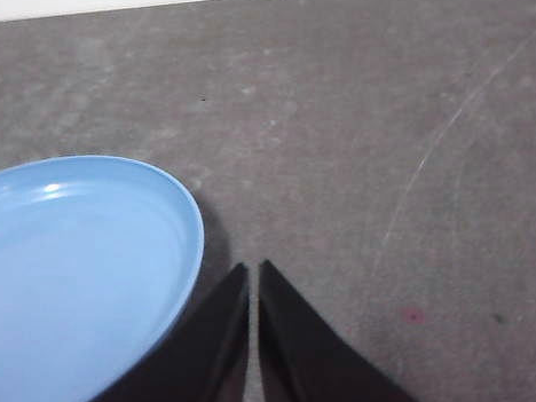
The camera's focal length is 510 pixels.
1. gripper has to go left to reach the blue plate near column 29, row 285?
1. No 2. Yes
2
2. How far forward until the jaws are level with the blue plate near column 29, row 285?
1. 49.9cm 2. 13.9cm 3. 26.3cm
2
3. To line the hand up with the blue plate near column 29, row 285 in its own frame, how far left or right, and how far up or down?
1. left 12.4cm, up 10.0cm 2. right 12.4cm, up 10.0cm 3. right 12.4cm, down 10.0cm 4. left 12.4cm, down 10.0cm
4
